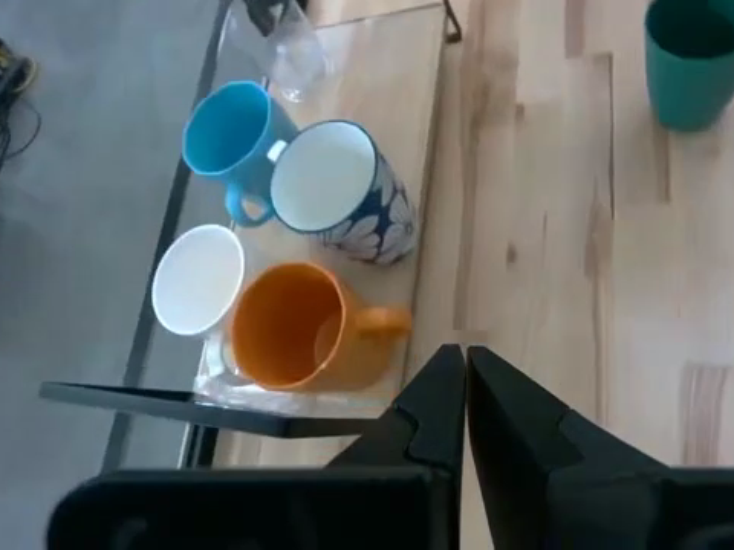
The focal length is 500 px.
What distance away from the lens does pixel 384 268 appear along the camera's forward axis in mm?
419

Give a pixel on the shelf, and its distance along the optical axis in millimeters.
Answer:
[386,92], 477 millimeters

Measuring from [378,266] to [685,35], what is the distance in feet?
0.970

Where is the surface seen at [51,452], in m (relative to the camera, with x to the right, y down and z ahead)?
(-1.097, 0.625, 1.835)

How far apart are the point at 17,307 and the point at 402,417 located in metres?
2.547

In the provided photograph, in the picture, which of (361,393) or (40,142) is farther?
(40,142)

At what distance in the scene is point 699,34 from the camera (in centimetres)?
34.4

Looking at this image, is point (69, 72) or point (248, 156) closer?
point (248, 156)

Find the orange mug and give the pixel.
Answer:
(294,327)

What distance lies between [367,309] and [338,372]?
1.77 inches

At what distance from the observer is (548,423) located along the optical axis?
6.6 centimetres

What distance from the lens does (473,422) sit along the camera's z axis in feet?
0.295

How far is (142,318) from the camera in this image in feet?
5.986

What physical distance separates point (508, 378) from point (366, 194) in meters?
0.249

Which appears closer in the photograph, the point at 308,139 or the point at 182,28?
the point at 308,139

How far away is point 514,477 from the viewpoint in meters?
0.066

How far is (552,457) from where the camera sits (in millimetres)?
58

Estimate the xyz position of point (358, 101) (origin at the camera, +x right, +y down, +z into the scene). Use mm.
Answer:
(-7, -169, 488)

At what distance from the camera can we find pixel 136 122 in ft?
7.214
